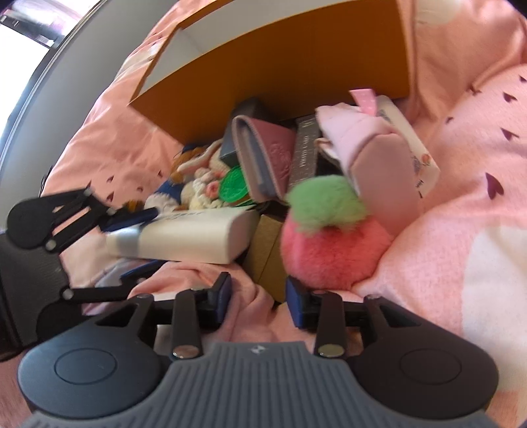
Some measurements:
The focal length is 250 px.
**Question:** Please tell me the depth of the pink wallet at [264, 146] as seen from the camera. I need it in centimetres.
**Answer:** 18.2 cm.

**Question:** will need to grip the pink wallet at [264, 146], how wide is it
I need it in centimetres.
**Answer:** 4.5 cm.

